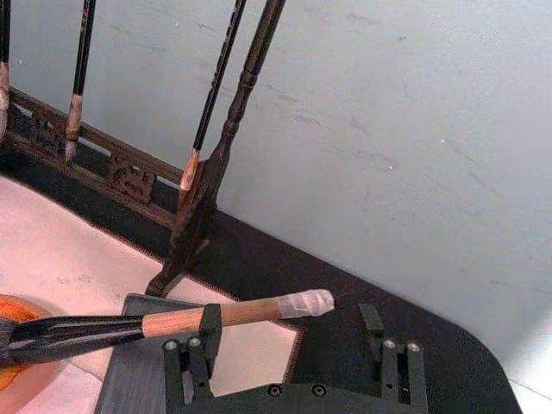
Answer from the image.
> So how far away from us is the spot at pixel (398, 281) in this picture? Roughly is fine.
approx. 460 millimetres
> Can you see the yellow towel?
no
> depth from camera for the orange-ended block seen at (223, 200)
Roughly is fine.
not in this picture
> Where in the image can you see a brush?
(181, 322)
